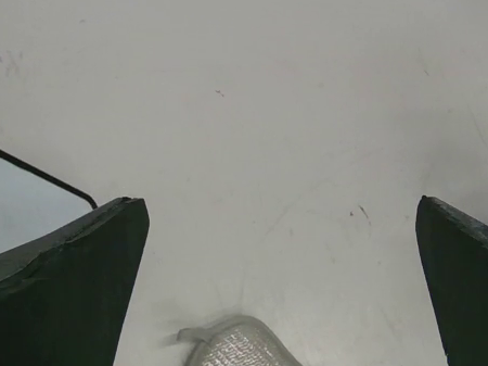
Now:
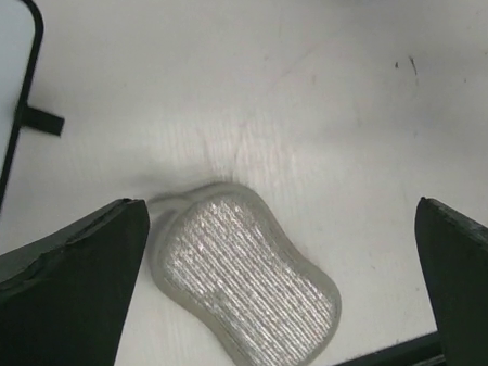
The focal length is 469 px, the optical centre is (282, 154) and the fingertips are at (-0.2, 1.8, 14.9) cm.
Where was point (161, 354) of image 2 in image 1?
out of view
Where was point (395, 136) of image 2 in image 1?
[362, 267]
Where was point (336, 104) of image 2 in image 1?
[312, 248]
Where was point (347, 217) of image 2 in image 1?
[339, 336]
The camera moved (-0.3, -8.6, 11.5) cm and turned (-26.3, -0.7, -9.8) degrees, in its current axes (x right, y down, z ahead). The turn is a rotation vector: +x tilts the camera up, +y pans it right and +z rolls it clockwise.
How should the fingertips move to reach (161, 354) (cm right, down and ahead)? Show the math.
Same point in image 1: out of view, so can't triangulate
Depth ≈ 33.0 cm
Right of the camera = (x − centre x) × depth / focal length = (161 − 282) × 33.0 / 469 = -8.5 cm
Down from the camera = (y − centre y) × depth / focal length = (354 − 154) × 33.0 / 469 = 14.1 cm
Offset = (right, down, depth) − fingertips = (-8.5, 14.1, 33.0) − (-0.2, 1.8, 14.9) = (-8.3, 12.3, 18.1) cm
Between the fingers? no
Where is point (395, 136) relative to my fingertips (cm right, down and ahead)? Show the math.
Same point in image 1: (362, 267)
Lens distortion: small
Corrected for the turn = (362, 267) rotated by (26.3, 0.7, 9.8) degrees = (366, 61)
Parallax in y = 61 − 136 = -75 px
Pixels from centre = 61 − 154 = -93 px
Depth = (focal length × move down − pixels from centre × move ahead) / parallax = (469 × (-8.6) − (-93) × 11.5) / (-75) = (-4033.4 − (-1069.5)) / (-75) = -2963.9 / (-75) = 39.5 cm
Right of the camera = (x − centre x) × depth / focal length = (395 − 282) × 39.5 / 469 = 9.5 cm
Down from the camera = (y − centre y) × depth / focal length = (136 − 154) × 39.5 / 469 = -1.5 cm
Offset = (right, down, depth) − fingertips = (9.5, -1.5, 39.5) − (-0.2, 1.8, 14.9) = (9.7, -3.3, 24.6) cm
Between the fingers? no
